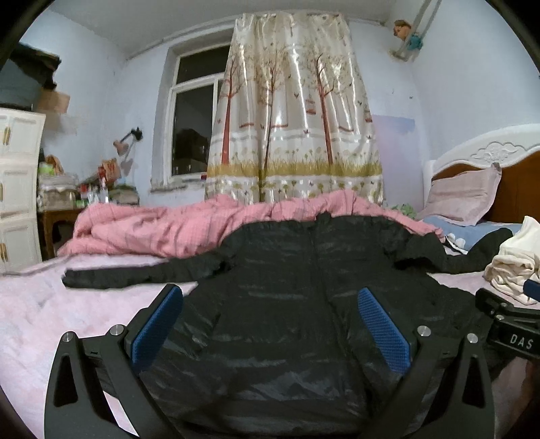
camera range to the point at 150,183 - 153.2cm
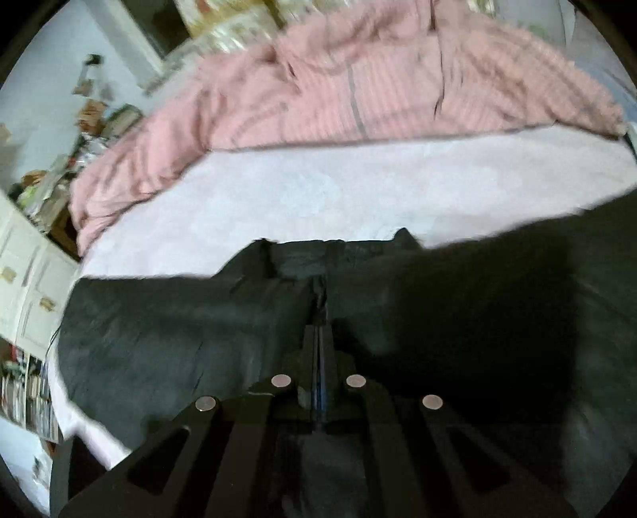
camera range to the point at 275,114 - 31.4cm
